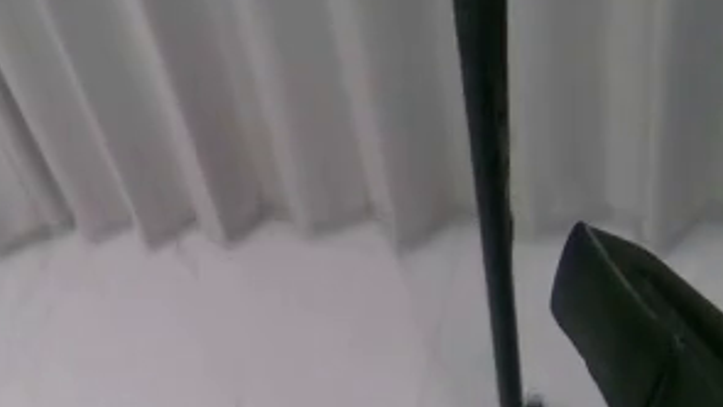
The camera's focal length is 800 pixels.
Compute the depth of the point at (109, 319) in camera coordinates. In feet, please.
4.8 feet
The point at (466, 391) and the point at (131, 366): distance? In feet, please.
1.9 feet
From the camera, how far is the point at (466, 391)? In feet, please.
4.1 feet
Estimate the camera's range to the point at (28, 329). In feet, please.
4.9 feet
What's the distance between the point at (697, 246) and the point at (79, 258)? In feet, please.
3.8 feet
